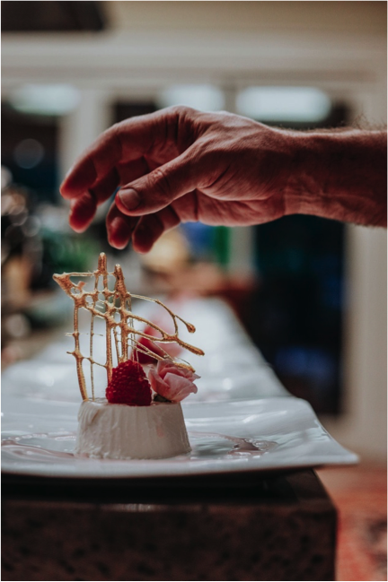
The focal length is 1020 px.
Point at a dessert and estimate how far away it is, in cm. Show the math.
Location: (129, 384)
Edge pixels: (101, 255), (149, 457)
Size in pixels = √((149 - 101)² + (457 - 255)²) = 208 px
Physical size ≈ 12.3 cm
Depth = focal length · physical size / size in pixels = 1020 · 12.3 / 208 = 60.3 cm
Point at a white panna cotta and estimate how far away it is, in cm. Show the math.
Location: (131, 430)
Edge pixels: (78, 429), (186, 432)
Size in pixels = √((186 - 78)² + (432 - 429)²) = 108 px
Physical size ≈ 6.2 cm
Depth = focal length · physical size / size in pixels = 1020 · 6.2 / 108 = 58.6 cm
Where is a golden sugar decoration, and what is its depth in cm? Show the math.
Location: (114, 325)
Edge pixels: (55, 274), (193, 369)
Size in pixels = √((193 - 55)² + (369 - 274)²) = 168 px
Physical size ≈ 10.2 cm
Depth = focal length · physical size / size in pixels = 1020 · 10.2 / 168 = 61.9 cm
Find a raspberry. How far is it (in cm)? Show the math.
Location: (128, 386)
Edge pixels: (120, 363), (136, 405)
Size in pixels = √((136 - 120)² + (405 - 363)²) = 45 px
Physical size ≈ 2.6 cm
Depth = focal length · physical size / size in pixels = 1020 · 2.6 / 45 = 58.9 cm
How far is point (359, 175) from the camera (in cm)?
76.3
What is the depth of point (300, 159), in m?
0.711
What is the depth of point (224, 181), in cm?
67.9
